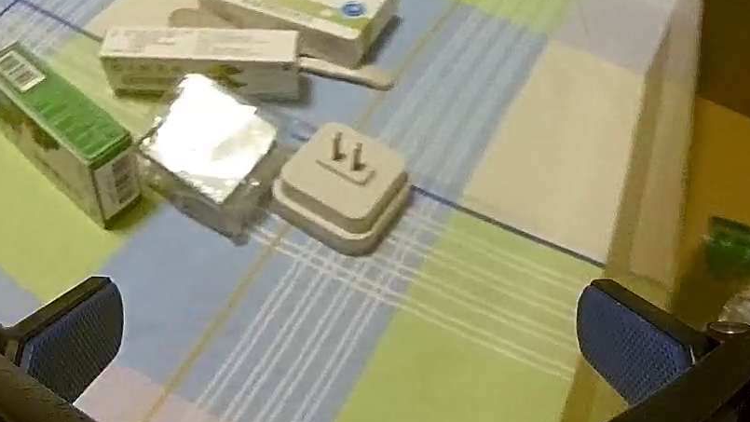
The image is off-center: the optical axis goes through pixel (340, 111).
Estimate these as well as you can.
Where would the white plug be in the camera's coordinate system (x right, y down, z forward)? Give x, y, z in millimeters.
-2, 34, 372
